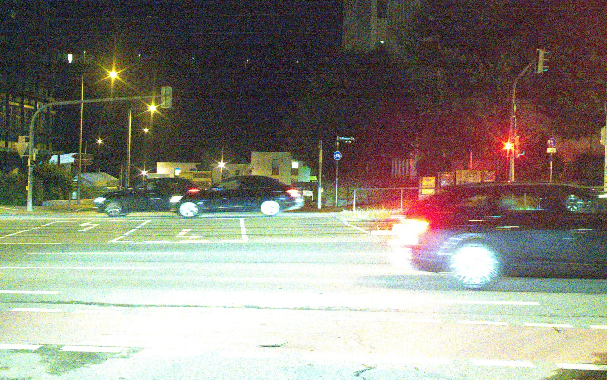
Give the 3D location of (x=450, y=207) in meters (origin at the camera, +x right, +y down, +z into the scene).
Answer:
(2.07, 0.30, 15.00)

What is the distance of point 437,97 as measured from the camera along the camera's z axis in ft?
168

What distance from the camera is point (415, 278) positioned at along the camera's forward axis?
1466cm

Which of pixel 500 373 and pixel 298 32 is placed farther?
pixel 298 32

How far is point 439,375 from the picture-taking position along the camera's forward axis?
8645 mm

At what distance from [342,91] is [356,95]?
902mm

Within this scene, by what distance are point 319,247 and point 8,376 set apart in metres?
14.0

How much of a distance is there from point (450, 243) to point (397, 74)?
44.9m

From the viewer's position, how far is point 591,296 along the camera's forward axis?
47.2 feet

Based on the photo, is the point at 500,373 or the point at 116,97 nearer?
the point at 500,373

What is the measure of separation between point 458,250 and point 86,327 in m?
5.82

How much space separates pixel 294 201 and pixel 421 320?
24.8 metres

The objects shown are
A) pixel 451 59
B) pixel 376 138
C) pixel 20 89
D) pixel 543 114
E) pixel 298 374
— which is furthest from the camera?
pixel 20 89

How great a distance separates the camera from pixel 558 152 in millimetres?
51688

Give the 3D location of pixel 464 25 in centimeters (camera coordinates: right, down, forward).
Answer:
(809, -789, 5366)

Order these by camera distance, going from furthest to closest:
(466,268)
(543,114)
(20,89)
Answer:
(20,89), (543,114), (466,268)

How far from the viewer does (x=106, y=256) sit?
1959 centimetres

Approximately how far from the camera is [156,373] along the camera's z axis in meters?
8.35

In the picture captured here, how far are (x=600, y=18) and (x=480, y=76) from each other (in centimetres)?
685

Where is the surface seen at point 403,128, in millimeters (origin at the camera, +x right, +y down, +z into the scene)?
(5097, -2864, 54223)

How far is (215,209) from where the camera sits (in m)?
36.7

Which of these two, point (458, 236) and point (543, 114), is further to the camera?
point (543, 114)

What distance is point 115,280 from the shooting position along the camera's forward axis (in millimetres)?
15590
